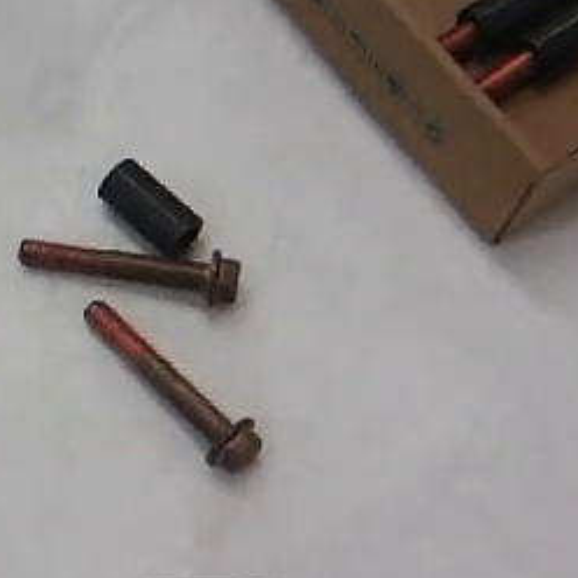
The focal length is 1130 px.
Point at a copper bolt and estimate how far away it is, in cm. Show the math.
Pixel: (231, 439)
Edge pixels: (91, 330), (254, 461)
Size in the image = √((254 − 91)² + (461 − 330)²) = 209 px
Actual size ≈ 7.0 cm
Depth = focal length × actual size ÷ size in the image = 1130 × 7.0 ÷ 209 = 37.8 cm
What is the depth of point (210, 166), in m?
0.397
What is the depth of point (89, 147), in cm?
39.5
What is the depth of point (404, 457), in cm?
36.6
